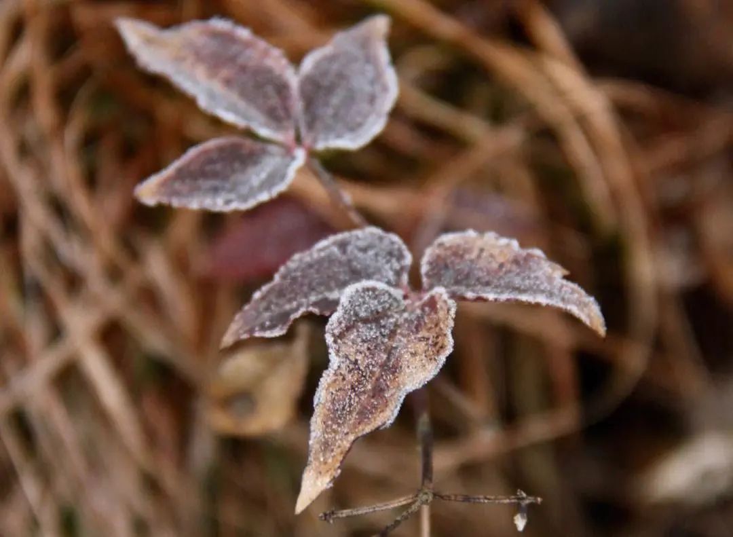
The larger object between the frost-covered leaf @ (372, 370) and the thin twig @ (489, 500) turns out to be the frost-covered leaf.
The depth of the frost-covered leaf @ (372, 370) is nineteen centimetres.
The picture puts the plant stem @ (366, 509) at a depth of twenty centimetres.
